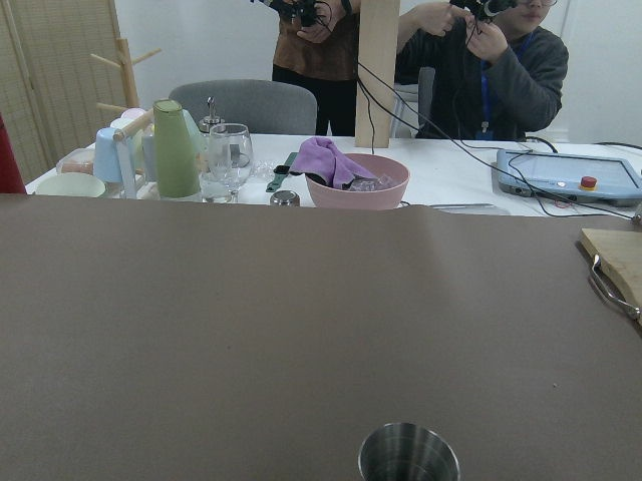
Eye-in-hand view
is the spot at pixel 43,358 nearer to camera compared to the spot at pixel 523,42
=> Yes.
Figure out whether the spot at pixel 198,90 or the spot at pixel 50,460 is nearer the camera.
=> The spot at pixel 50,460.
The spot at pixel 167,131 and the spot at pixel 198,90: distance? (in inches)
=> 28.0 inches.
Tell me: the spot at pixel 214,259 or the spot at pixel 167,131, which is nearer the camera?
=> The spot at pixel 214,259.
Find the distance between the spot at pixel 545,282 and the camera. (in inches)
=> 21.9 inches.
